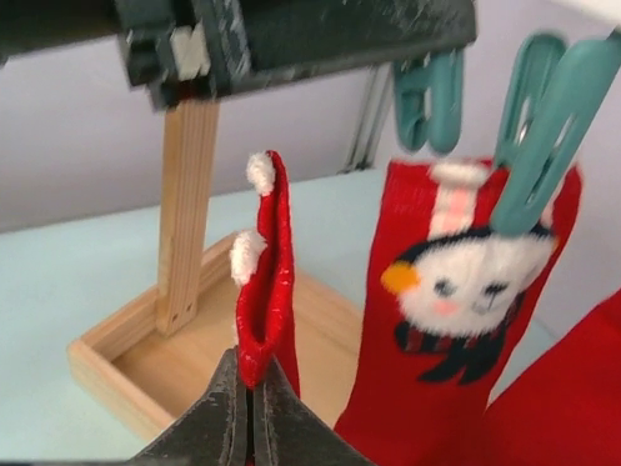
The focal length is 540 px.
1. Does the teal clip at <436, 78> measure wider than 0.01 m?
Yes
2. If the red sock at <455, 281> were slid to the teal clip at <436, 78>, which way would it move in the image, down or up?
Up
